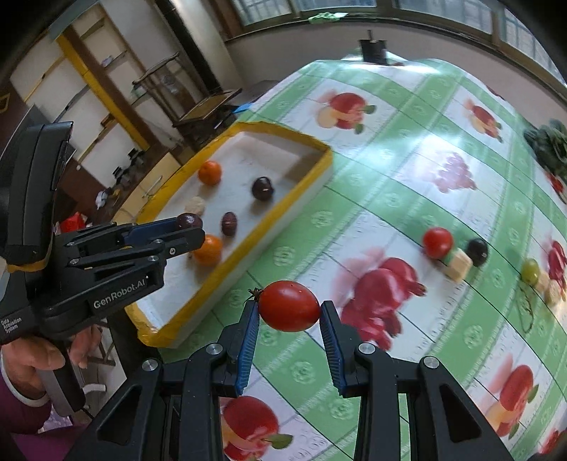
Is the breadth of the red tomato located at column 288, row 305 smaller than 10 mm? Return a boolean. -> false
Which is at less depth: the orange located at column 208, row 251 or the red tomato located at column 288, row 305? -> the red tomato
Checking: how far is the green fruit-print tablecloth located at column 389, row 198 from the red tomato located at column 288, row 305? Report lengths in mm. -> 185 mm
Which is more close to camera, the green fruit-print tablecloth located at column 389, row 198 or the pale cube located at column 458, row 267? -> the pale cube
